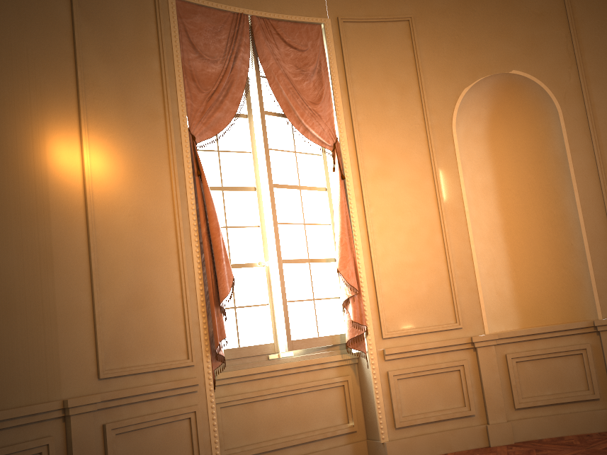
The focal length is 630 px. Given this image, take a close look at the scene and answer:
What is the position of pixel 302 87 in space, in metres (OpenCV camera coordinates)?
(0.00, -1.18, 5.33)

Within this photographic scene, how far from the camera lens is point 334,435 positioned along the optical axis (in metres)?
4.96

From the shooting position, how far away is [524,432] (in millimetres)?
4951

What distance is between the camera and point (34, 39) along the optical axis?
3.95m

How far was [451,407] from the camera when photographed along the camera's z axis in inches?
198

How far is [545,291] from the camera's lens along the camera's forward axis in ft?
18.2

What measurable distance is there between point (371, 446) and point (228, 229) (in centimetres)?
209

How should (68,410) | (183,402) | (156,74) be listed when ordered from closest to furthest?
(68,410) → (183,402) → (156,74)

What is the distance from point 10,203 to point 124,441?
1.54 m

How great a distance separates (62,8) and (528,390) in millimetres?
4449

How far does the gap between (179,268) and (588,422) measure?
11.3 ft

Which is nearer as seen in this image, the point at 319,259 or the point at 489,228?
the point at 319,259

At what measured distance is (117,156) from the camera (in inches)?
168

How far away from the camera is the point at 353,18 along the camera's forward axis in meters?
5.55

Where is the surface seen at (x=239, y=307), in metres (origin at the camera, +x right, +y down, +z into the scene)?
(-0.49, 0.62, 4.86)

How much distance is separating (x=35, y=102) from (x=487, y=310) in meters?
3.84

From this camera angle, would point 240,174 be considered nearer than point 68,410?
No

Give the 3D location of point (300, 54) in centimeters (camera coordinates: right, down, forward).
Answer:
(-2, -146, 535)

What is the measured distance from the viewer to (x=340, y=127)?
5.33 m

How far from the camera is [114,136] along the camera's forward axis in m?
4.28

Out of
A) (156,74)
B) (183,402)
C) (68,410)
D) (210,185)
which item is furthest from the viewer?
(210,185)

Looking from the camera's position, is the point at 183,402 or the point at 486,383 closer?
the point at 183,402

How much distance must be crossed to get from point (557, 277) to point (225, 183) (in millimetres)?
3030
